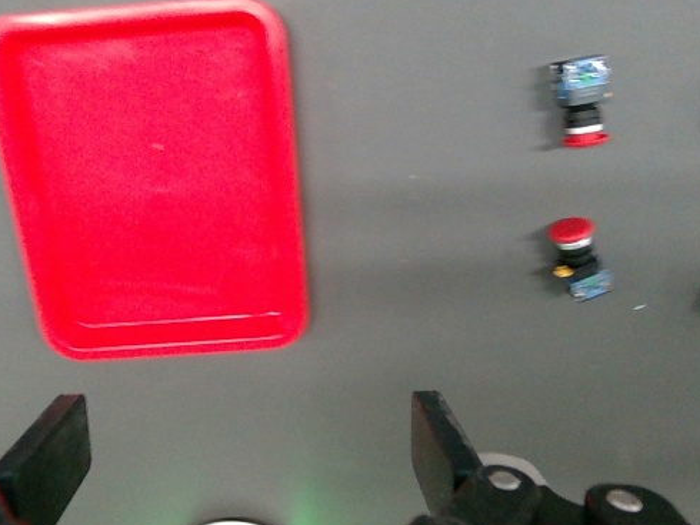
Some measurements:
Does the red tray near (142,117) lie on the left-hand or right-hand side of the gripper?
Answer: left
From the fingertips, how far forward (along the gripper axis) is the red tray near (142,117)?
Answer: 14.3 inches
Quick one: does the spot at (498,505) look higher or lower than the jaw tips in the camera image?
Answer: lower
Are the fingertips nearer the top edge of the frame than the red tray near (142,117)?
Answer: no
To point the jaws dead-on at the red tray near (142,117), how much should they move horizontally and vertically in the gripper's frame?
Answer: left: 4.9 inches; up: 5.0 inches
